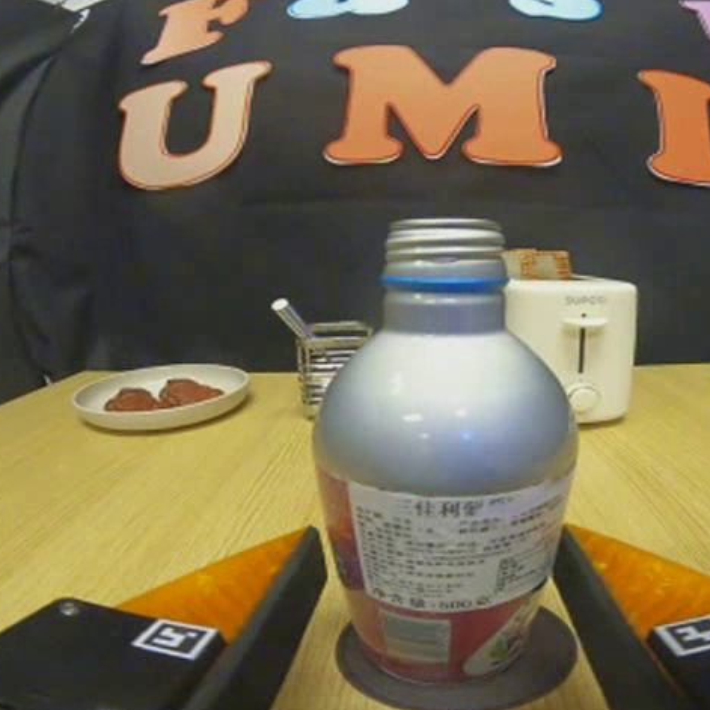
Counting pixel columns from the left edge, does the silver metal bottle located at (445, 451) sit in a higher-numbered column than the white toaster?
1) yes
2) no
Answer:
2
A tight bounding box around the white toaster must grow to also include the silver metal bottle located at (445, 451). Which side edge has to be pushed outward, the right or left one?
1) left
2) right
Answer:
1
